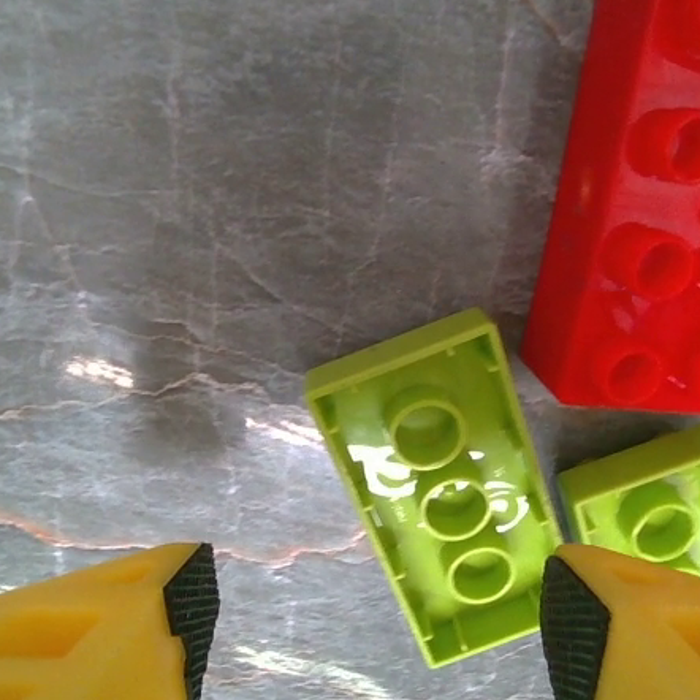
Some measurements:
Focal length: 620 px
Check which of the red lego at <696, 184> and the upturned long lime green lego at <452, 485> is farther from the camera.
Farther: the upturned long lime green lego
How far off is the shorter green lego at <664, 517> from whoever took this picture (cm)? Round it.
It's 12 cm away.
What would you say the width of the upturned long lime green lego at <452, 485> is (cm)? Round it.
Around 3 cm across.
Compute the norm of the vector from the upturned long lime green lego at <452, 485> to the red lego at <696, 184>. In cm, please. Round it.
Just about 6 cm.
